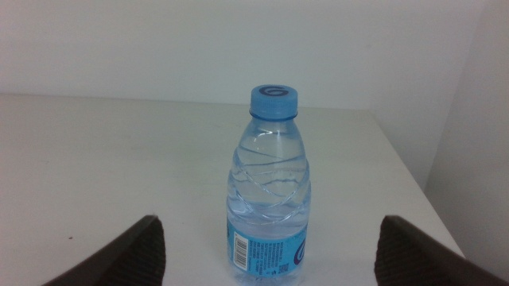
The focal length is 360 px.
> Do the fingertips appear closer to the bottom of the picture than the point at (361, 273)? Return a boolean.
False
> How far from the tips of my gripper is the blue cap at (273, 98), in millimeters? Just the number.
125
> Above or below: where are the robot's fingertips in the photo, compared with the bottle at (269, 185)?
Below
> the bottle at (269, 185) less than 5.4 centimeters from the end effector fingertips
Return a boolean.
False
